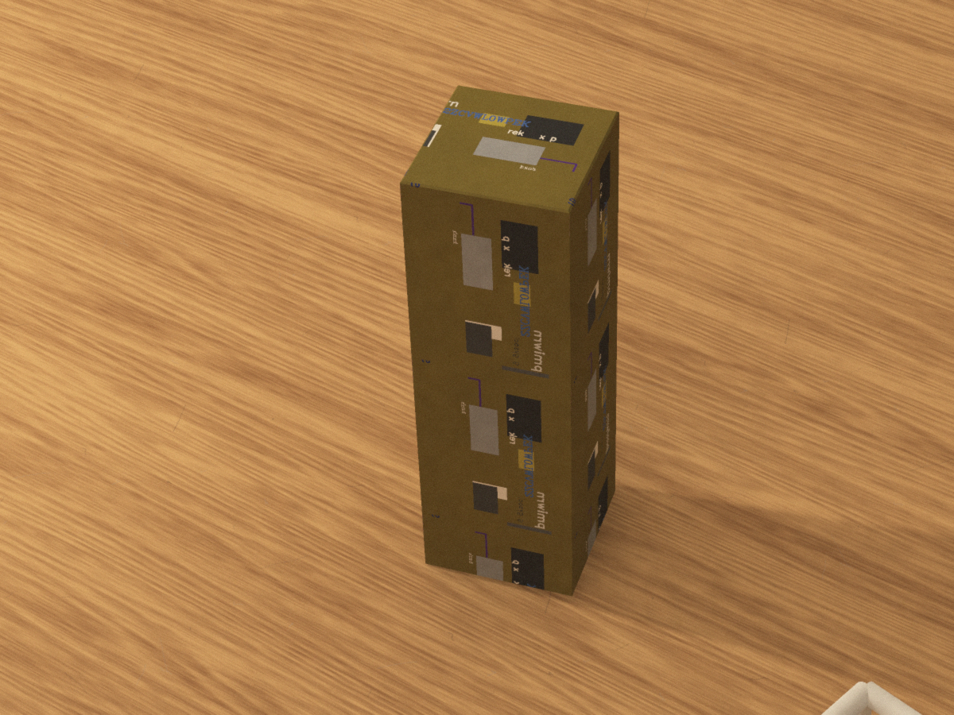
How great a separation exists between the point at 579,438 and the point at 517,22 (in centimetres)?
45.1

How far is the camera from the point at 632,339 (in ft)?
3.65

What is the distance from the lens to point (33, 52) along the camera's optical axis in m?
1.32

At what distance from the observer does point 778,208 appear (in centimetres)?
118.5

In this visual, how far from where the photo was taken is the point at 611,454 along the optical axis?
1.01 metres

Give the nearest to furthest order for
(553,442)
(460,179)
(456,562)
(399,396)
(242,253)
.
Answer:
(460,179), (553,442), (456,562), (399,396), (242,253)

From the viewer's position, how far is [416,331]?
0.91 meters

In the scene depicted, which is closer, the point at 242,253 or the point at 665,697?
the point at 665,697

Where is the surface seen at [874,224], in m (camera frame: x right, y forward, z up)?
(0.204, 1.173, 0.068)

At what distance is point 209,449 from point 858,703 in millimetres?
359

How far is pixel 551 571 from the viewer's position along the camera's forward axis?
3.208 feet

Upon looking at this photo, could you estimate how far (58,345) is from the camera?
1.12 m

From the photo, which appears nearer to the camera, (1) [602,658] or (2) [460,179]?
(2) [460,179]

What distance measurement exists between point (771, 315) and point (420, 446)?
244 millimetres

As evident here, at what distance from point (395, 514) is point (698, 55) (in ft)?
1.30

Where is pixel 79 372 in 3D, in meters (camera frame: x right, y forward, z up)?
(-0.192, 1.105, -0.007)

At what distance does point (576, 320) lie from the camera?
0.89 m
